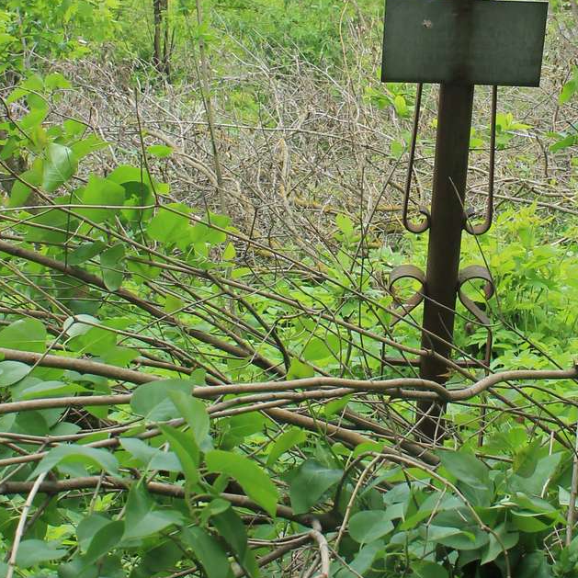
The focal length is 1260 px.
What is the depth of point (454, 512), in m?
1.24
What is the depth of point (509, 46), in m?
2.19
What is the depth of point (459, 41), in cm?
217.2
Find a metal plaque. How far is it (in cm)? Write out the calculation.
Location: (463, 40)
Endpoints: (385, 37), (542, 44)
Size in pixels = sqrt((542 - 385)^2 + (44 - 37)^2) = 157 px
Physical size: about 27.2 cm
Depth = focal length * physical size / size in pixels = 1260 * 27.2 / 157 = 218.3 cm
